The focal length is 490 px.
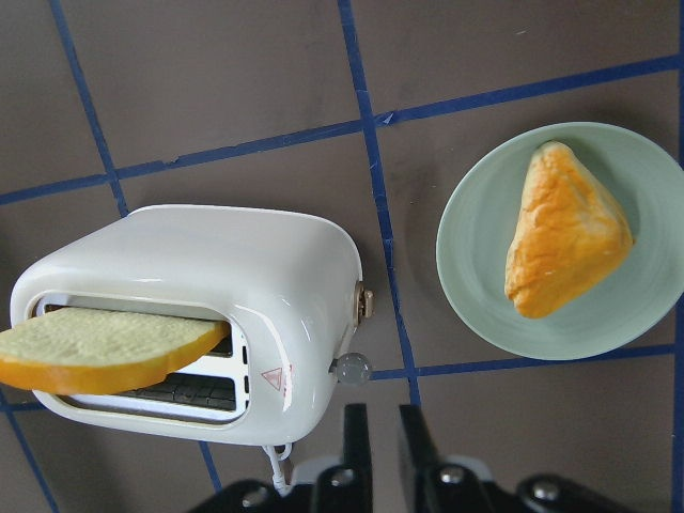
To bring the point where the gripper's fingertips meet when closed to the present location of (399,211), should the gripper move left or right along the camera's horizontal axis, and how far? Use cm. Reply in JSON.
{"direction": "right", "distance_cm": 3.4}

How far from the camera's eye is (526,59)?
0.375 m

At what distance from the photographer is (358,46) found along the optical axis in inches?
15.40

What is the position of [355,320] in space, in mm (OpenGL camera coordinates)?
(6, -54, -403)

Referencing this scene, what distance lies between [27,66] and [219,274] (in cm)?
30.5

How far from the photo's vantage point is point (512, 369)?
46.5cm

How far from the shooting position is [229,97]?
0.421 m

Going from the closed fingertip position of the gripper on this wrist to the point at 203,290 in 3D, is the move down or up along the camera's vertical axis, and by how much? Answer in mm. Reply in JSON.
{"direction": "up", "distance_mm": 37}

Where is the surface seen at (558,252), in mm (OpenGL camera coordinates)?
(159, 0, -374)

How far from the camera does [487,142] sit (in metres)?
0.401

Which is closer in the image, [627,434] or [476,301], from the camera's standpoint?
[476,301]

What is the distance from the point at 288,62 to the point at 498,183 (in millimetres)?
198

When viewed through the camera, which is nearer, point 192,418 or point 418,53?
point 192,418

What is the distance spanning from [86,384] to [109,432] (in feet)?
1.313

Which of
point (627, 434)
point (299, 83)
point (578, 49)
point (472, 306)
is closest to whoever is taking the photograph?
point (578, 49)

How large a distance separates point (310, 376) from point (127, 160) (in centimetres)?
28.3

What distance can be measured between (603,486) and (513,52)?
42.6 cm

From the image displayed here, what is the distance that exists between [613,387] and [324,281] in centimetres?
30.4

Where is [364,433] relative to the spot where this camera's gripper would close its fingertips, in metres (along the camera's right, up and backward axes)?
(-0.006, 0.010, 0.023)

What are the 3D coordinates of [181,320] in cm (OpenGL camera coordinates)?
(-10.6, -4.2, -31.4)

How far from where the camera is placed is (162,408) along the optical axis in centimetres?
34.5

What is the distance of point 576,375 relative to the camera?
0.457m

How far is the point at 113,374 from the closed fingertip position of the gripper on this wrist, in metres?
0.149

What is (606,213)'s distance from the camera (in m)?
0.367

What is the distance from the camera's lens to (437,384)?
0.483 metres

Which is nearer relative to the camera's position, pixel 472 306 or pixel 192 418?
pixel 192 418

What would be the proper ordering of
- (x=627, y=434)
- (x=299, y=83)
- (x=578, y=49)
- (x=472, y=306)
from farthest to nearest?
(x=627, y=434)
(x=472, y=306)
(x=299, y=83)
(x=578, y=49)
